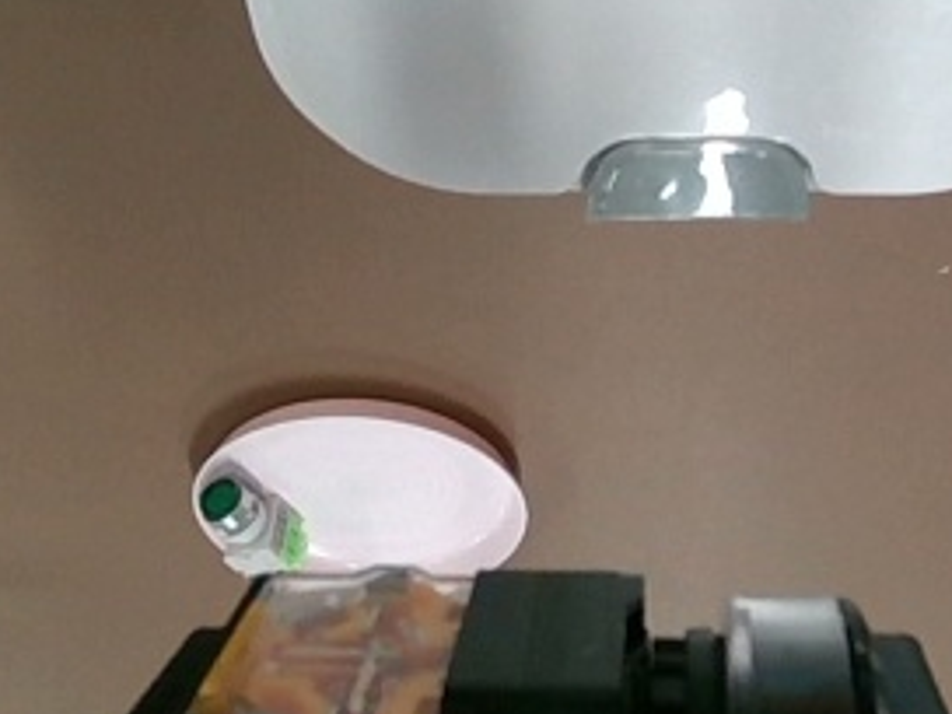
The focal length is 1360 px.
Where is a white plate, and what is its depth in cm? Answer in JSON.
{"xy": [397, 484], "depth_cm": 75.3}
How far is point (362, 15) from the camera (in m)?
0.344
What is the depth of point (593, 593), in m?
0.141
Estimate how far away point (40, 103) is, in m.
0.555
